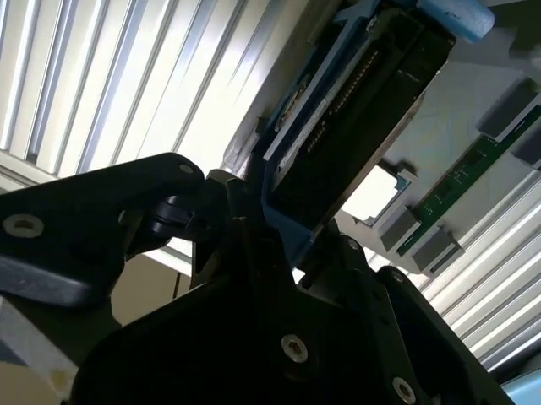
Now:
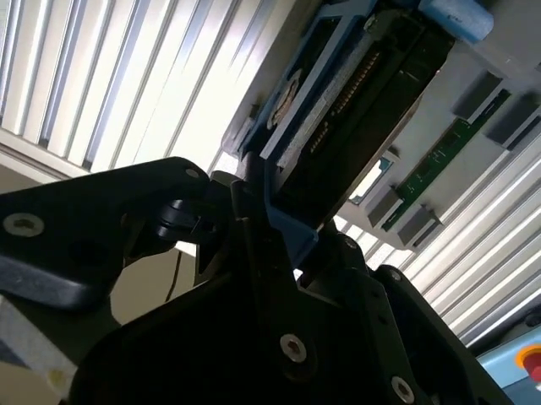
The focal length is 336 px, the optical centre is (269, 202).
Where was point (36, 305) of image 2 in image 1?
on the gripper
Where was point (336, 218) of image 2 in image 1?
hidden
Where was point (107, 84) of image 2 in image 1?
[100, 96]
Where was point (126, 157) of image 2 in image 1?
hidden
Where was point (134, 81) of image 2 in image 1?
[129, 92]
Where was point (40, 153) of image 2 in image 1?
[28, 169]
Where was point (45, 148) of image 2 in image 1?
[33, 164]
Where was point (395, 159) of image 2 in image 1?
[412, 179]
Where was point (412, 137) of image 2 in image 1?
[431, 154]
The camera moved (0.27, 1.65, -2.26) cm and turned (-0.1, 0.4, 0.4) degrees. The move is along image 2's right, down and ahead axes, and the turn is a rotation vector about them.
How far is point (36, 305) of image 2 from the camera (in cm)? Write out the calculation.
In image 1: it moves with the camera, so can't triangulate
Depth ~ 6.2 cm
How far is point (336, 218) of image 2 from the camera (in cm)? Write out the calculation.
In image 1: hidden, so can't triangulate
Depth ~ 31.8 cm
